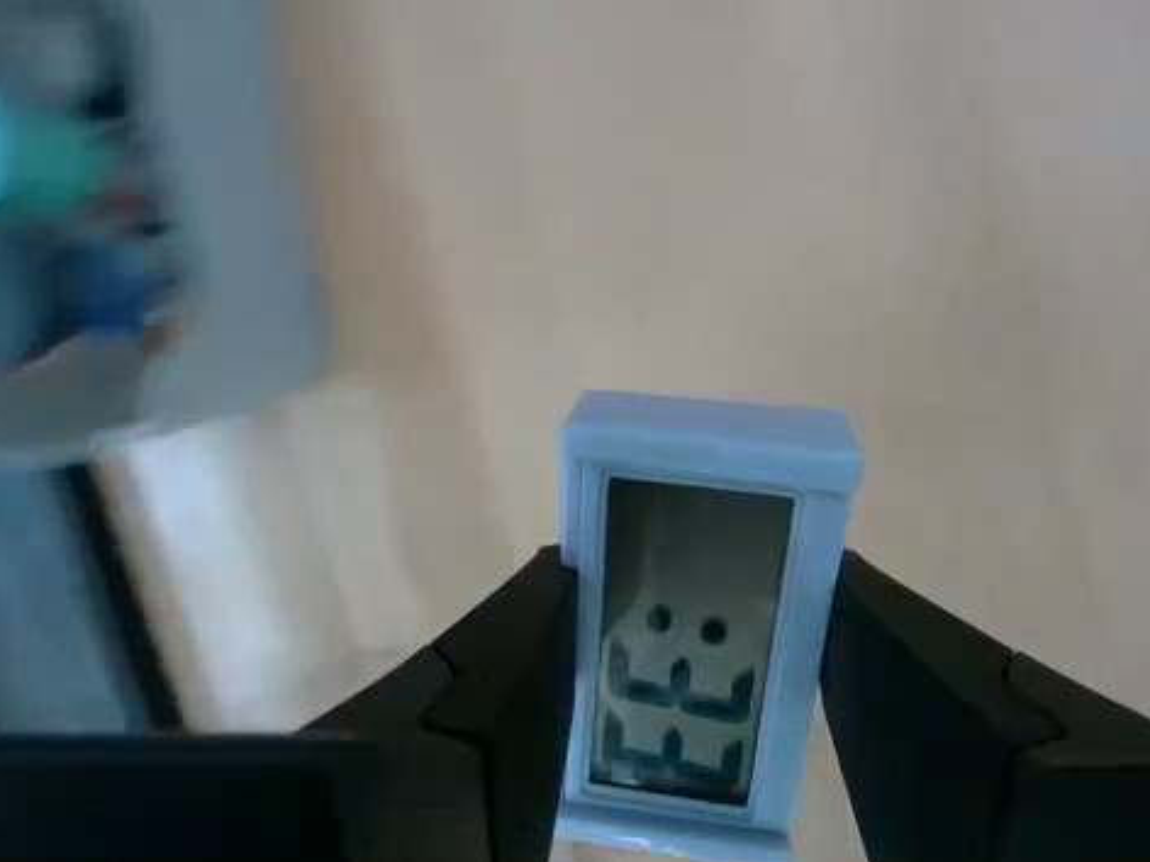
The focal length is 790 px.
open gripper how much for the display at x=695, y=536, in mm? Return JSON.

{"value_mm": 21}

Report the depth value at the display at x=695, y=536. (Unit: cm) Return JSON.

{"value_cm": 9.7}

